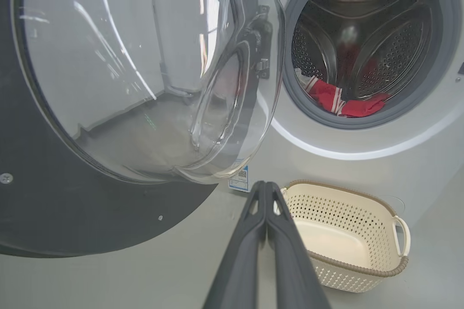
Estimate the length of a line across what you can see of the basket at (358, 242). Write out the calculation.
True size ≈ 23.9 cm
Endpoints: (334, 186), (376, 284)
Apparent size = √((376 - 334)² + (284 - 186)²) = 107 px
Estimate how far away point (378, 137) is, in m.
0.48
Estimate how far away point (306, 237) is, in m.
0.59
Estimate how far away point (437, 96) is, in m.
0.41
